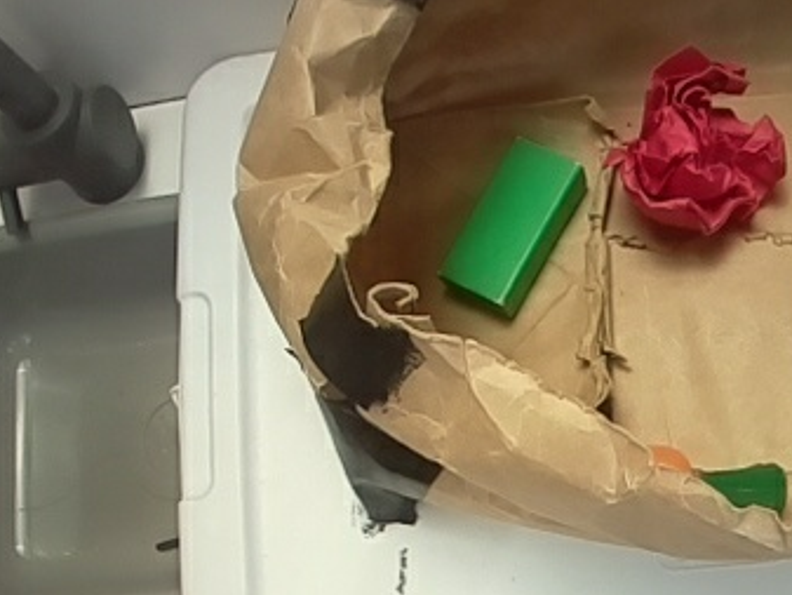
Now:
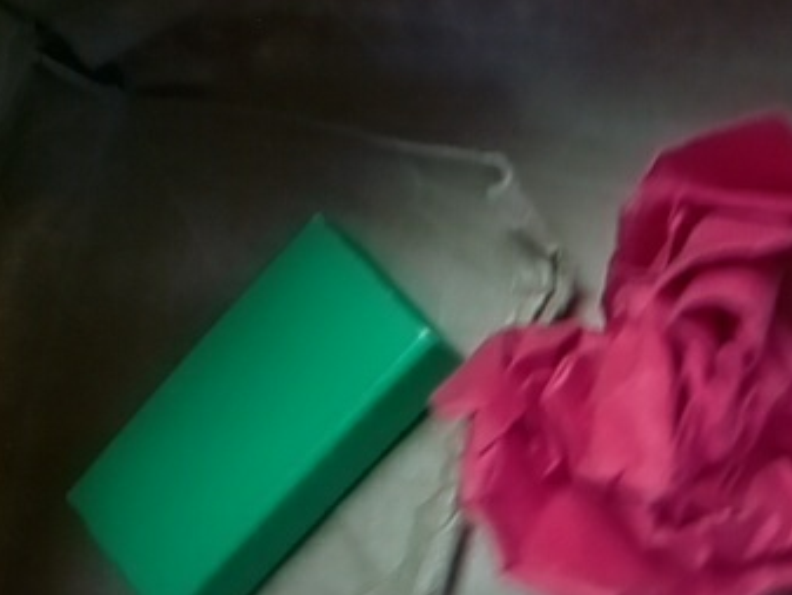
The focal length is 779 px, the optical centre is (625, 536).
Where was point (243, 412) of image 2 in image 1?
[510, 214]
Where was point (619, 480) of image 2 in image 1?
[681, 153]
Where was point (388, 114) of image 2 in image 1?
[517, 102]
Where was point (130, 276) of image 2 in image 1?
[415, 197]
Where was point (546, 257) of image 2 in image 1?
[608, 133]
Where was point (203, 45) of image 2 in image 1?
[423, 92]
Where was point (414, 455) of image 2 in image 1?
[575, 226]
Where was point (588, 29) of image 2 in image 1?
[592, 50]
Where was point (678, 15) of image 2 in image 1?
[627, 36]
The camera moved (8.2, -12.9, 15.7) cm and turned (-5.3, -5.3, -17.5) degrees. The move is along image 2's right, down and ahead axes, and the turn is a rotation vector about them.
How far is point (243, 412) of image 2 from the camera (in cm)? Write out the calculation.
In image 1: (510, 214)
Lens distortion: small
Without the rotation = (510, 214) rotated by (5.3, 5.3, 17.5) degrees = (695, 119)
Disparity in x = 695 - 243 = 452 px
Pixels from centre = 695 - 625 = 70 px
Depth = (focal length * move right - pixels from centre * move ahead) / disparity = (779 * 8.2 - 70 * 15.7) / 452 = (6387.8 - 1099) / 452 = 5288.8 / 452 = 11.7 cm
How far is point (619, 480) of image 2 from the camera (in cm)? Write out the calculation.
In image 1: (681, 153)
Lens distortion: small
Without the rotation = (681, 153) rotated by (5.3, 5.3, 17.5) degrees = (890, 101)
Disparity in y = 101 - 480 = -379 px
Pixels from centre = 101 - 536 = -435 px
Depth = (focal length * move down - pixels from centre * move ahead) / disparity = (779 * (-12.9) - (-435) * 15.7) / (-379) = (-10049.1 - (-6829.5)) / (-379) = -3219.6 / (-379) = 8.5 cm
